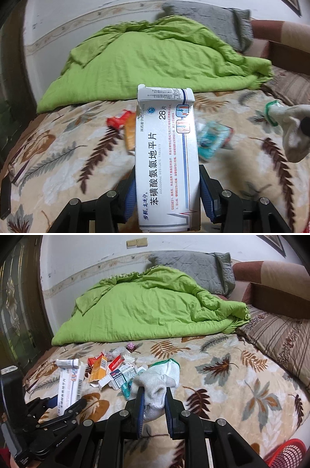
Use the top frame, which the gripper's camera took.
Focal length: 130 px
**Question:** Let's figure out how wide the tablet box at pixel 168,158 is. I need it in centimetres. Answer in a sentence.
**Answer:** It's about 4.9 cm across.

